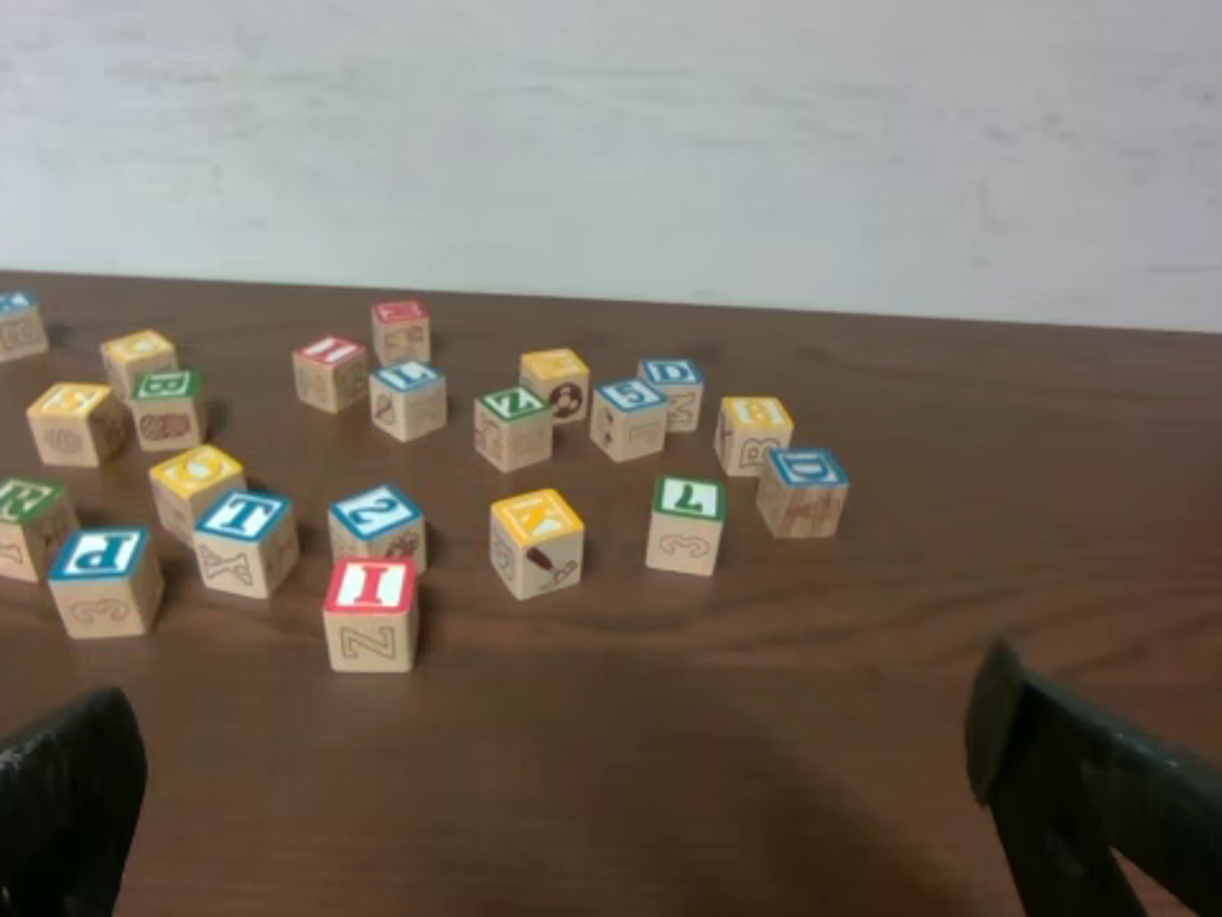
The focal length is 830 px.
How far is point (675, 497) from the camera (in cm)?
35.0
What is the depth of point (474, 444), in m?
0.435
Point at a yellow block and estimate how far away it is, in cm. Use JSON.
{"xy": [533, 513], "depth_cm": 33.9}
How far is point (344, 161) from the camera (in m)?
0.560
